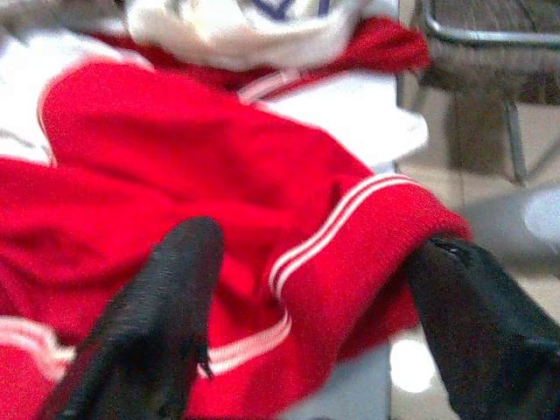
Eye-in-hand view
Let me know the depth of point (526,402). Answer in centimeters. 6.1
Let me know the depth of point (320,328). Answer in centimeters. 10.9
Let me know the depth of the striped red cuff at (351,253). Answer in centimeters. 10.4
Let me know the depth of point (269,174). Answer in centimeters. 18.2
